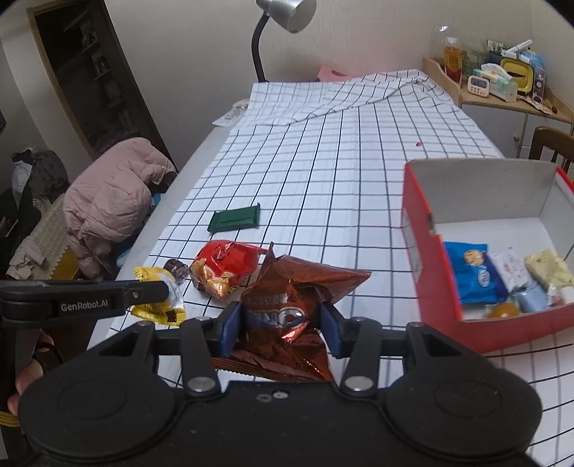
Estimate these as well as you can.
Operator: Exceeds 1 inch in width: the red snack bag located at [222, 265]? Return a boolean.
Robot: true
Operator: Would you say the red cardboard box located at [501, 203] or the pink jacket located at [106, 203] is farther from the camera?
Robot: The pink jacket is further.
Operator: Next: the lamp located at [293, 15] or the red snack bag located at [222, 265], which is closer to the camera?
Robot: It's the red snack bag.
